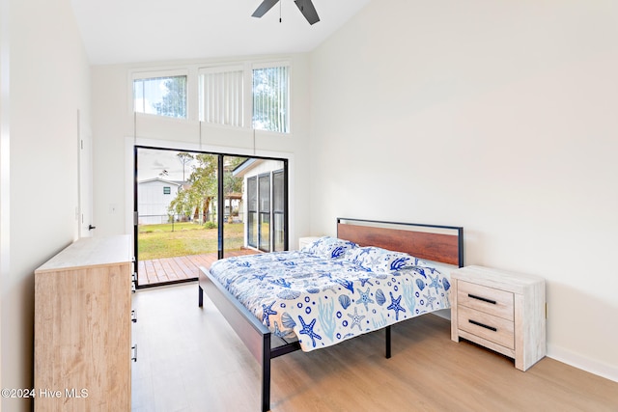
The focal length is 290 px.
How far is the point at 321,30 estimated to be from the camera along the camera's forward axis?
15.4ft

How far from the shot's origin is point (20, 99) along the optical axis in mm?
1346

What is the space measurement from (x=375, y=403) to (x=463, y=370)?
0.85 meters

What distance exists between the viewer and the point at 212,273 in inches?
124

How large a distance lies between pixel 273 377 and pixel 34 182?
6.35 ft

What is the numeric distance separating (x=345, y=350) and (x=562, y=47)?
3.06 m

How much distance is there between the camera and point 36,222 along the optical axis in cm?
157

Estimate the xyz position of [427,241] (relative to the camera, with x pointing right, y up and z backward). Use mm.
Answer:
(1337, -404, -3258)

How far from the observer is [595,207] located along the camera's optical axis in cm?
216

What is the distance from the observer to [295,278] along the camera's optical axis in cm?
274

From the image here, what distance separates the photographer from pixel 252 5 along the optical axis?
3424 millimetres

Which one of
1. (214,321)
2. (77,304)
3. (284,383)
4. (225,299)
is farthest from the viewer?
(214,321)

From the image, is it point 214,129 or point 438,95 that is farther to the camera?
point 214,129

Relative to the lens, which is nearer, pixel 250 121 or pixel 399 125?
pixel 399 125

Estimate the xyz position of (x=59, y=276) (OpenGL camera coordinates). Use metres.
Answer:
(-1.21, -0.34, -1.40)

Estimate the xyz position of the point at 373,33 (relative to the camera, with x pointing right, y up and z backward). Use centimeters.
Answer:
(91, 246, -410)

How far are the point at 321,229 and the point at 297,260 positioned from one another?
5.77ft

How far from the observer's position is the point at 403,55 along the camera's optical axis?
143 inches

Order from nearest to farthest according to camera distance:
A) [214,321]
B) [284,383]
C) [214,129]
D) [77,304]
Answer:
[77,304]
[284,383]
[214,321]
[214,129]

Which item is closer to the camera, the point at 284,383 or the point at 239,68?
the point at 284,383

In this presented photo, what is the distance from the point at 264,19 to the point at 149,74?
1.83 metres

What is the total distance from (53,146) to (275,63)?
4.02 meters

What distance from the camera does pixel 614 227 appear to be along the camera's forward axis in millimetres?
2078
